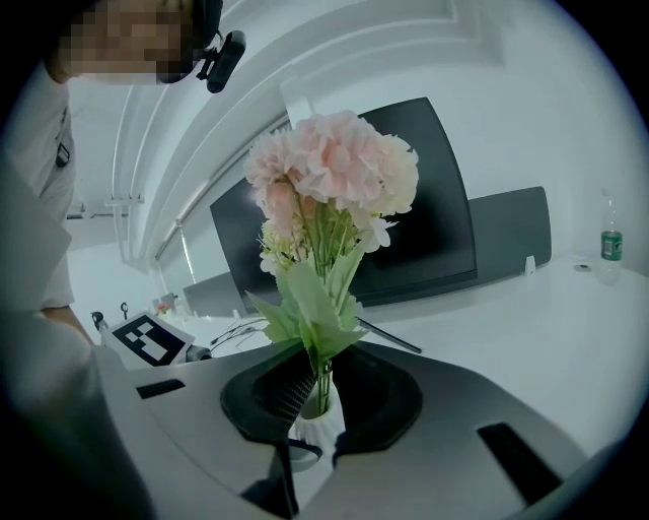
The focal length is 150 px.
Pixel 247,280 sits 0.40 meters from the camera.
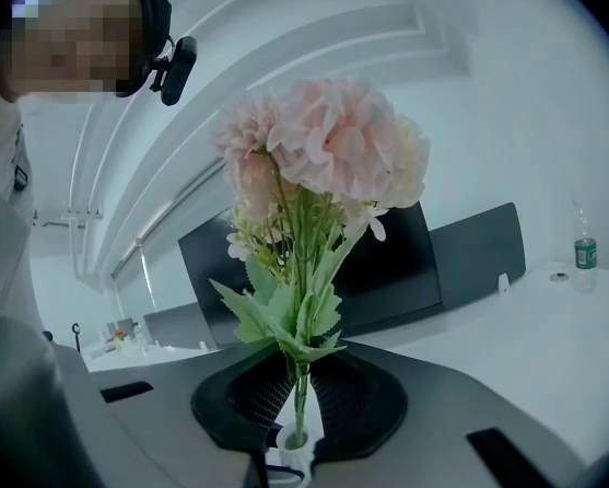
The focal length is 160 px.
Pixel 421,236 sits 0.27 meters from the camera.
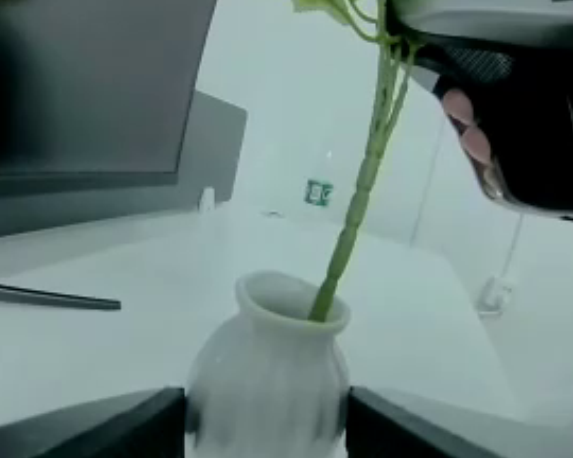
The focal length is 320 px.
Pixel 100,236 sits 0.42 meters from the camera.
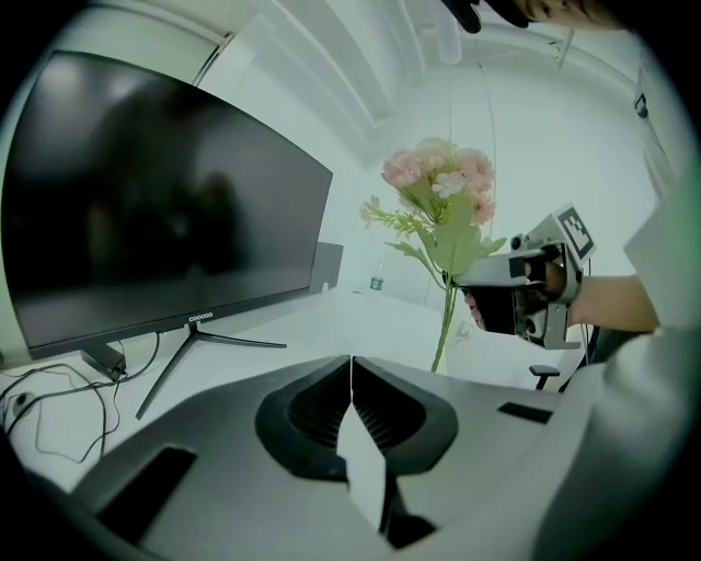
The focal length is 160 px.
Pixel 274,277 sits 0.36 meters from the camera.
